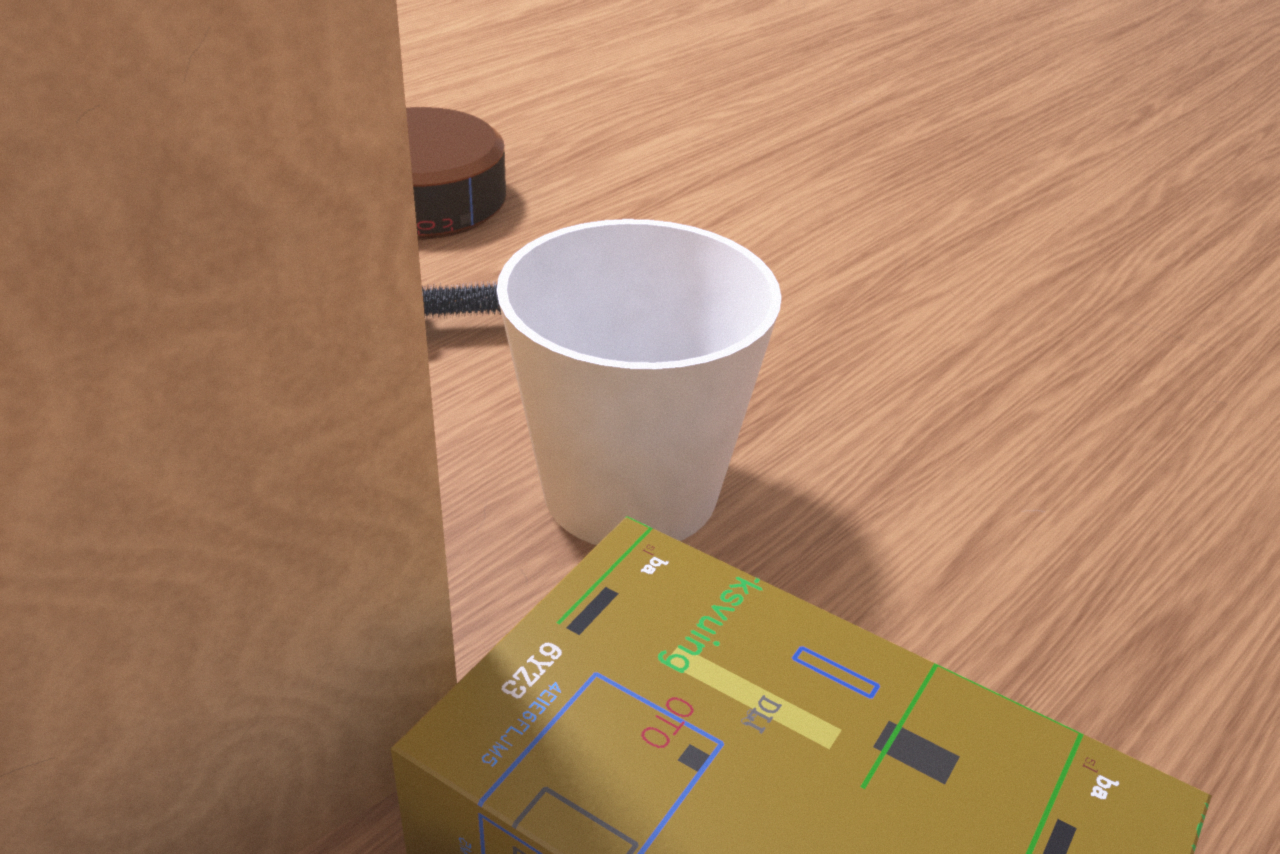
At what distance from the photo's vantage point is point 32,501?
205 mm

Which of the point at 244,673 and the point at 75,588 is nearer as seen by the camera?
the point at 75,588

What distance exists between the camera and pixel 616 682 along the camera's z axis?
28.2cm

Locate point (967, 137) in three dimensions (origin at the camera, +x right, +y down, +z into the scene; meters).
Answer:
(0.193, -0.170, 0.685)

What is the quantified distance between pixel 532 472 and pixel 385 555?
0.529ft

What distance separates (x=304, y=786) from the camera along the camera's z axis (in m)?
0.29

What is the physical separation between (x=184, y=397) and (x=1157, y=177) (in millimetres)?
591

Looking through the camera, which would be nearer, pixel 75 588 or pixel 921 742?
pixel 75 588

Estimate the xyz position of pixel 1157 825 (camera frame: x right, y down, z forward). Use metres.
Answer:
(0.114, 0.088, 0.256)

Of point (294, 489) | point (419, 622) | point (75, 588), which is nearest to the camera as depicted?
point (75, 588)

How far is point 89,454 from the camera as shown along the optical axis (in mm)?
208

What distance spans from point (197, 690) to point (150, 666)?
0.60 inches

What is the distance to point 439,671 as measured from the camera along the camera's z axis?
308 mm

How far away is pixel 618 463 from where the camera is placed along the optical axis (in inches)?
14.50

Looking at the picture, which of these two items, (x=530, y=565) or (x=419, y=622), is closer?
(x=419, y=622)

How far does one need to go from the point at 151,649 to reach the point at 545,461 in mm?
168

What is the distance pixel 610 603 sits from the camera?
0.991 feet

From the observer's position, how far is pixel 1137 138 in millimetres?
694

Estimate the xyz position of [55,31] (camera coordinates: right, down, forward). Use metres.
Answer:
(-0.085, -0.058, 0.170)

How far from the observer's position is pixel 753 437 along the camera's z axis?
1.486ft

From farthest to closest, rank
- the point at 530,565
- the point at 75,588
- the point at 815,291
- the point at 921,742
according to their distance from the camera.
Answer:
the point at 815,291 → the point at 530,565 → the point at 921,742 → the point at 75,588

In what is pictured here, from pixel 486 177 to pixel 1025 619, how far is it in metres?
0.33

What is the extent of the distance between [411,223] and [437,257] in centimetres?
32.9
